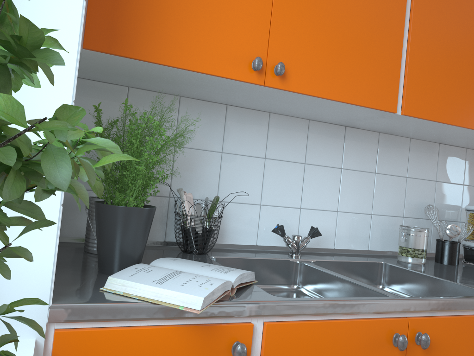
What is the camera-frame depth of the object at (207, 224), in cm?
146.0
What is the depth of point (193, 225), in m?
1.427
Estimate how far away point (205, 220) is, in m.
1.432
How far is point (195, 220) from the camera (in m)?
1.412
